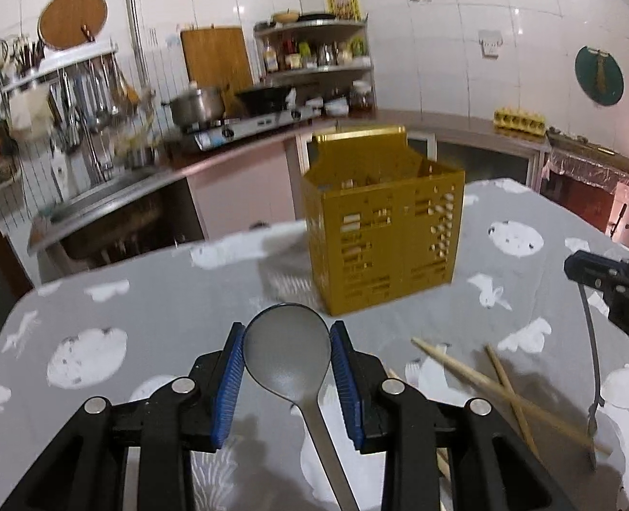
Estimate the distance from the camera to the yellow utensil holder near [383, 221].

Its depth is about 259 mm.

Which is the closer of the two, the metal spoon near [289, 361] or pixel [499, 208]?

The metal spoon near [289, 361] is the nearer one.

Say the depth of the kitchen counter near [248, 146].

The camera is 1133 mm from the kitchen counter near [248, 146].

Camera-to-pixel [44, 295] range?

Pixel [44, 295] sits about 344 mm away.

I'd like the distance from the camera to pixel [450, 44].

Its depth is about 1329 mm.

